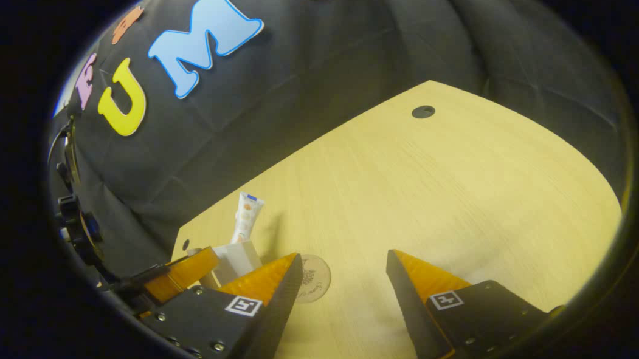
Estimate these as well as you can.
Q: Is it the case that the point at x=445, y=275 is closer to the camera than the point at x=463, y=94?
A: yes
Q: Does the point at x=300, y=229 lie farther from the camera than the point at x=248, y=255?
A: yes
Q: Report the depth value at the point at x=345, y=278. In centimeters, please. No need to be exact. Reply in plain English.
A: The distance from the camera to the point at x=345, y=278 comes out to 24 cm.
